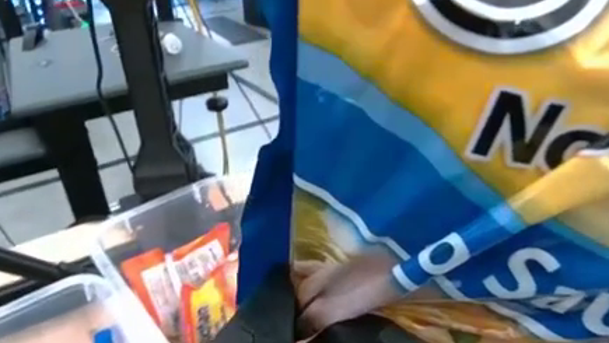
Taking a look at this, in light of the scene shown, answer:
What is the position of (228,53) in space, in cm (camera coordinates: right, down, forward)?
(-16.3, -24.8, 96.8)

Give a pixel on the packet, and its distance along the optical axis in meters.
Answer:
(485, 130), 0.077 meters

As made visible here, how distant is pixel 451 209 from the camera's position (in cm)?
8.1

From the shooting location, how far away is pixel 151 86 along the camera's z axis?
1.630ft

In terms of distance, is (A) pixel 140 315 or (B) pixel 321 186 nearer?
(B) pixel 321 186

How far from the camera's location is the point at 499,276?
0.268 ft

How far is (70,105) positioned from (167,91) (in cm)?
37.9

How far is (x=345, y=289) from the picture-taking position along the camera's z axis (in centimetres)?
8.3

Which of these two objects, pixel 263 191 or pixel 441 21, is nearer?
pixel 441 21

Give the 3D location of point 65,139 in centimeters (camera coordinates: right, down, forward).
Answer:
(-45.0, -6.1, 81.3)

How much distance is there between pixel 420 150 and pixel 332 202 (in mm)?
18

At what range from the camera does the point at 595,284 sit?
8.1 cm

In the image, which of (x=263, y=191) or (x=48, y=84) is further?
(x=48, y=84)

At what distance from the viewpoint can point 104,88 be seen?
0.807m

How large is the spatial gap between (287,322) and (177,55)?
972 millimetres

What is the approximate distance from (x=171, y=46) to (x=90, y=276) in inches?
27.82

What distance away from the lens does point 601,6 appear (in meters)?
0.072

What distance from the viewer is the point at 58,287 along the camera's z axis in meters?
0.381
